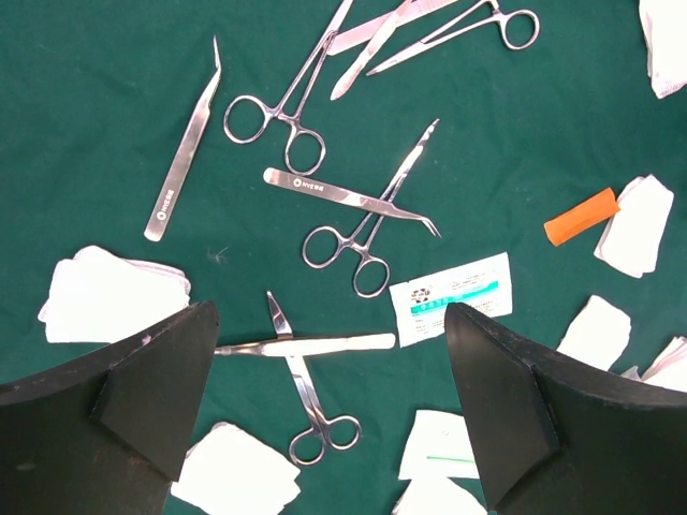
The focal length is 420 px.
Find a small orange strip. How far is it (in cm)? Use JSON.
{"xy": [597, 208], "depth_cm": 31.8}
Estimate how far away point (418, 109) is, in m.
0.273
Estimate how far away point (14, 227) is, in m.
0.231
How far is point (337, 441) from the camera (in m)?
0.308
